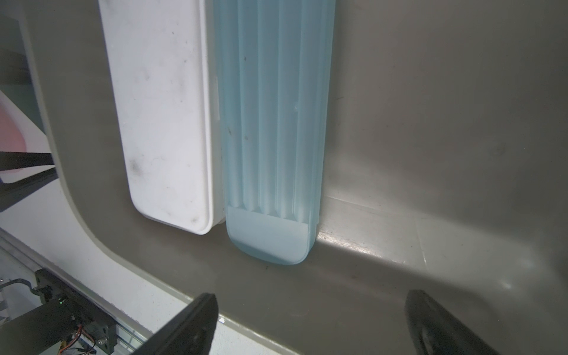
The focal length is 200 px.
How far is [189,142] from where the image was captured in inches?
5.44

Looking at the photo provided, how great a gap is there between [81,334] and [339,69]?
1.758 feet

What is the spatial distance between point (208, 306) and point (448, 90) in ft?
0.537

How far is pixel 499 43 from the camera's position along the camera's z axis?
0.104 metres

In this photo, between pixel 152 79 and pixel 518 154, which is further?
pixel 152 79

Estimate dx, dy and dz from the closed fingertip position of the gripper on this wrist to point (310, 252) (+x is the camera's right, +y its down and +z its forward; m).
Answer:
(0.013, 0.005, 0.076)

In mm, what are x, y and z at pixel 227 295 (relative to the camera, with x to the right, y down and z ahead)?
(-46, 79, 148)

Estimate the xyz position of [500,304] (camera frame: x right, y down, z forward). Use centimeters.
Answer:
(14.2, 7.7, 13.3)

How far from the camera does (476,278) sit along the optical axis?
13.4cm

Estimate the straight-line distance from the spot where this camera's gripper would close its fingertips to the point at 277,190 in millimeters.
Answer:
68

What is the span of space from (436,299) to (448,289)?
11mm

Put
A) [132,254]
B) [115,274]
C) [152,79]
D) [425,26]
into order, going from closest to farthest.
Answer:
1. [425,26]
2. [152,79]
3. [132,254]
4. [115,274]

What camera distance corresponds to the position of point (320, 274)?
0.168 metres

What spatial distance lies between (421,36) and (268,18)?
0.088 metres

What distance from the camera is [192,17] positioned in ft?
0.375

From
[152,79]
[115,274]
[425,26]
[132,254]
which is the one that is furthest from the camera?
[115,274]

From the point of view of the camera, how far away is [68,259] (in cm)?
31.7

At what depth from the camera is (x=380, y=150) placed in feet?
0.440

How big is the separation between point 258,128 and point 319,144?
0.042m

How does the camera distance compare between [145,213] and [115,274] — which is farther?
[115,274]

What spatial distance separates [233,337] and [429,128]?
10.79 inches

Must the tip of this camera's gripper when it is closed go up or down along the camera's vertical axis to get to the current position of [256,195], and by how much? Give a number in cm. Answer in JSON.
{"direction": "up", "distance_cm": 4.2}

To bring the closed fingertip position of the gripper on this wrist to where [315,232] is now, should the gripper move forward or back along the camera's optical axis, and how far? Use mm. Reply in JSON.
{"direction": "forward", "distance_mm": 64}

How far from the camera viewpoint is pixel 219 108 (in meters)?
0.135

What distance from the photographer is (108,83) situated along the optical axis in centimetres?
16.1

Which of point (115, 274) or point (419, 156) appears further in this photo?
point (115, 274)

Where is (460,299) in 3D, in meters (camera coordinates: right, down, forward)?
(0.120, 0.077, 0.140)
